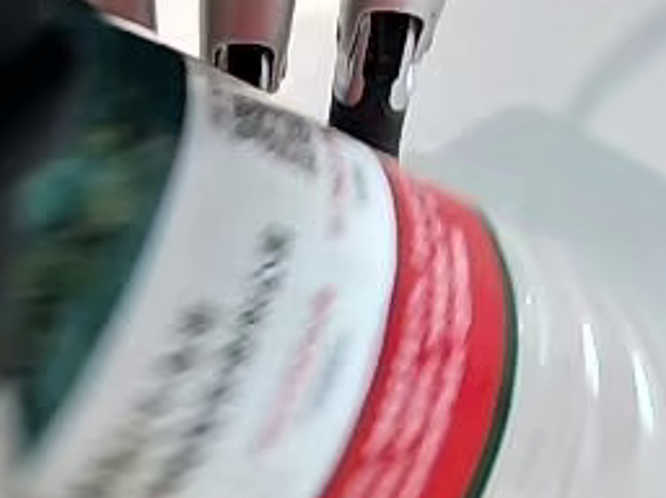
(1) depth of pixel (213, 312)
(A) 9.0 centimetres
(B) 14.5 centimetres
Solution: A
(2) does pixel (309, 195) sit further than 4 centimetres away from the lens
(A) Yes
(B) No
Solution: A
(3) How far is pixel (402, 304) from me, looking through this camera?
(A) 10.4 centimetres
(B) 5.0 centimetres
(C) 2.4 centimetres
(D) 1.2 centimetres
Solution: A
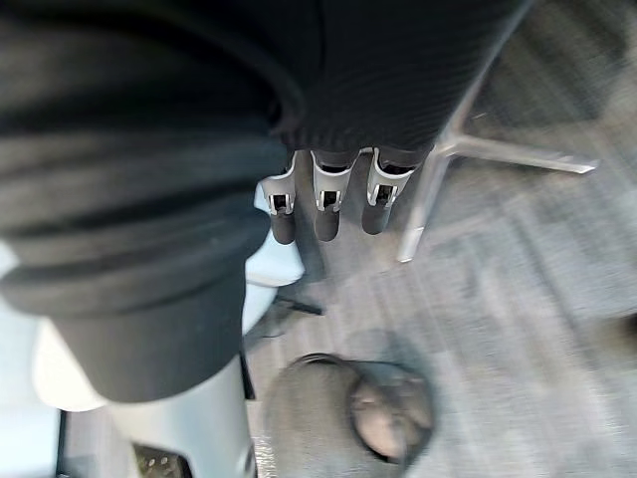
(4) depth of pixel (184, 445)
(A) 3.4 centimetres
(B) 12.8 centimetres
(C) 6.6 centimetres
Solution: C
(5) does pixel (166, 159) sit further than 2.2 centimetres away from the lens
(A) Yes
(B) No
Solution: A
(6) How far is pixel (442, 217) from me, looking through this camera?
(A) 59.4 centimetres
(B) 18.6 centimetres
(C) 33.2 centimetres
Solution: A
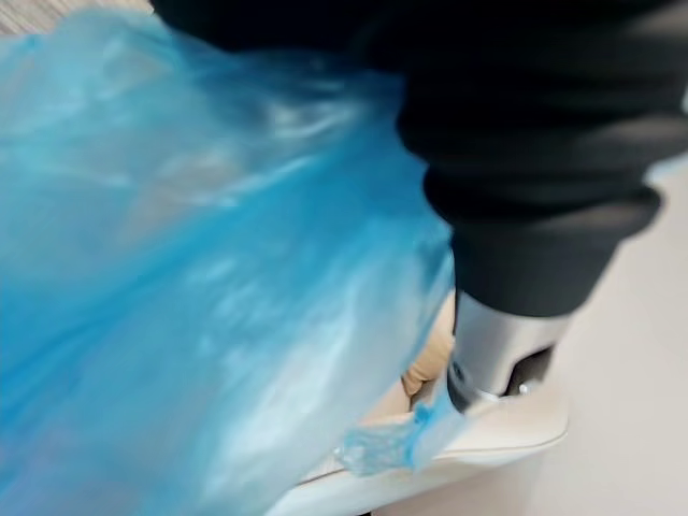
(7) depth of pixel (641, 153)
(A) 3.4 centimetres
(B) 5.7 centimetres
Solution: B
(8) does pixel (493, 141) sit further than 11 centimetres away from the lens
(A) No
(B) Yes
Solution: A
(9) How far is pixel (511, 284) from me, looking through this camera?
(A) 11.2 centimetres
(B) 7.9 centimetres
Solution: B
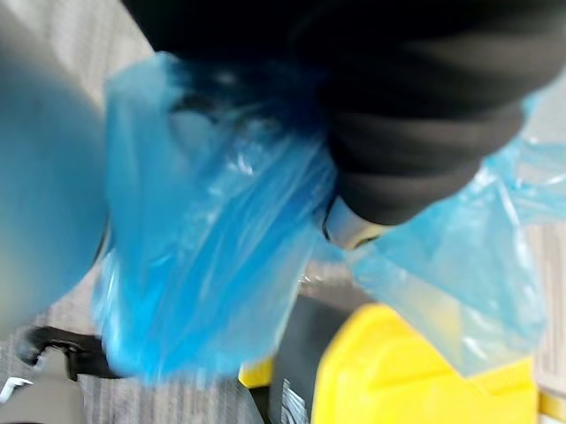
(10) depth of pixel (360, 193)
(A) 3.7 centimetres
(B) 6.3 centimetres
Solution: B
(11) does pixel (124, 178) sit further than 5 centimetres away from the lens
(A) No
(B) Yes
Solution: B
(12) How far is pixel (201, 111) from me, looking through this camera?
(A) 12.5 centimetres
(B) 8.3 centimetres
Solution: B
